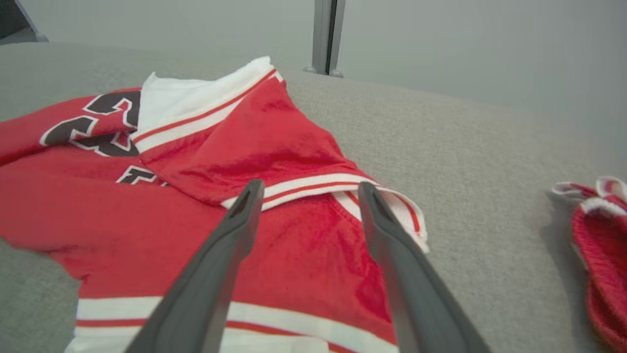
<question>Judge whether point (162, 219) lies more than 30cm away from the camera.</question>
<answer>No.</answer>
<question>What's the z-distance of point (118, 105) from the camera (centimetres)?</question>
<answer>19.1cm.</answer>
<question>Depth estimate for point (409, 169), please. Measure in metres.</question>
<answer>0.204m.</answer>
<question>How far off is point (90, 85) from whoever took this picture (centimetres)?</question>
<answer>27.9cm.</answer>
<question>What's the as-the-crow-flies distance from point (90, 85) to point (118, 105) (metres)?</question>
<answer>0.149m.</answer>
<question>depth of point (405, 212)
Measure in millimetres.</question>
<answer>164mm.</answer>
